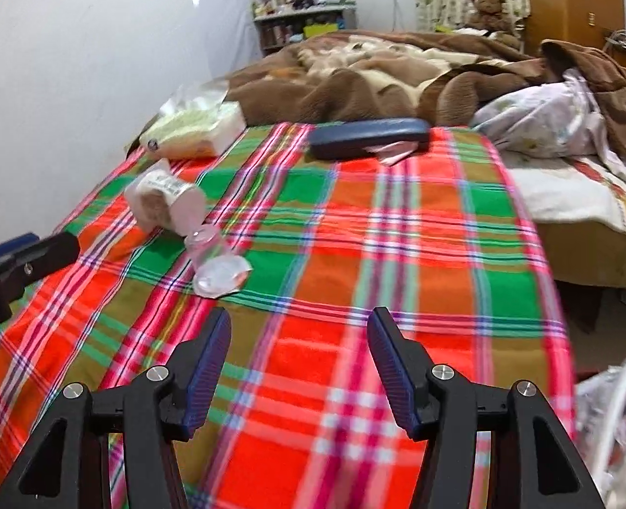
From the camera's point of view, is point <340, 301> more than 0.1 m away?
Yes.

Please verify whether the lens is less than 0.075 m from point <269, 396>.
No.

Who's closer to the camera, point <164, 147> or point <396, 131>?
Point <396, 131>.

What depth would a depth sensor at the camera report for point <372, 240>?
Around 0.233 m.

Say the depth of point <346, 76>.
Around 0.495 m.

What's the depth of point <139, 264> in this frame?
Around 0.247 m.

